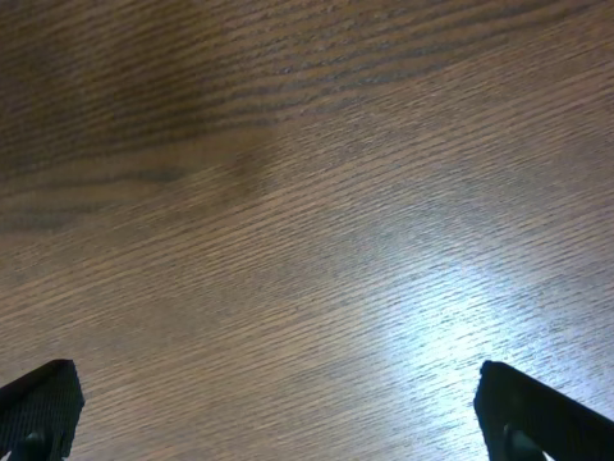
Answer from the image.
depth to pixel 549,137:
17.7 centimeters.
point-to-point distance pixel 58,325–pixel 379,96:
16.5 centimeters.
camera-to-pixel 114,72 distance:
15.3 centimeters.
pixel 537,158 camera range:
17.9 centimeters.
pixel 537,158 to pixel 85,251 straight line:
19.2 centimeters.
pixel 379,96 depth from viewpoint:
16.6 centimeters.
